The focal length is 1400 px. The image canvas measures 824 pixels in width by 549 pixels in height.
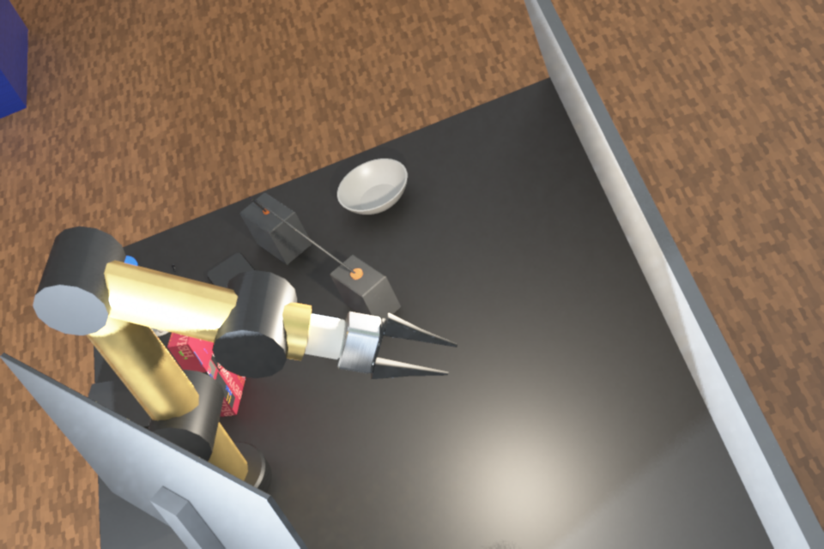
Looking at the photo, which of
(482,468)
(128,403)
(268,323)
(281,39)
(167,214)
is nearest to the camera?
(268,323)

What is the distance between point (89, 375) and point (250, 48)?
1404 millimetres

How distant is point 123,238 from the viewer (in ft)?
14.028

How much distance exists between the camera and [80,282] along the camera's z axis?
1827 mm

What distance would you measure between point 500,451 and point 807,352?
1.302 meters

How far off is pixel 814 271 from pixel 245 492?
2.047 metres

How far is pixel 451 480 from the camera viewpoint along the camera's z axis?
6.871ft

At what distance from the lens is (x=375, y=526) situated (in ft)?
6.833

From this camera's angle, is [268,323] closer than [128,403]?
Yes

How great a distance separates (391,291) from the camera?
2.347 m

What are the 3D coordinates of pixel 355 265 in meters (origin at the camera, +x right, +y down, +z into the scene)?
(-0.095, -0.015, 2.366)

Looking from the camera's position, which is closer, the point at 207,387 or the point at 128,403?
the point at 207,387

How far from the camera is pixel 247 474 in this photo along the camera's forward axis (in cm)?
218.7

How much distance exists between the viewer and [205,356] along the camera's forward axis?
2.255 m

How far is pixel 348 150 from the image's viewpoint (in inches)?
165.63

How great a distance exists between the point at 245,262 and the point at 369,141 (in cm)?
167.6

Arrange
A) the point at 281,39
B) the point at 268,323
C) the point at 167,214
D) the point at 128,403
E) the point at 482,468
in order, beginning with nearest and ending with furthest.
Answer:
the point at 268,323, the point at 482,468, the point at 128,403, the point at 167,214, the point at 281,39

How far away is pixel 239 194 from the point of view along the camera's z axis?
423.4 centimetres

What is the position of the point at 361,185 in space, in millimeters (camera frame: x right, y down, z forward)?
(-94, -165, 2613)

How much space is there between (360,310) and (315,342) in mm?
481

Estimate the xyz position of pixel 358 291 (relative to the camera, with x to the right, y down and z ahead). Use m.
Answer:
(-0.089, 0.028, 2.321)

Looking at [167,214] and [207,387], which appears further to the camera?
[167,214]

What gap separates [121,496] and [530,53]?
246.5 cm
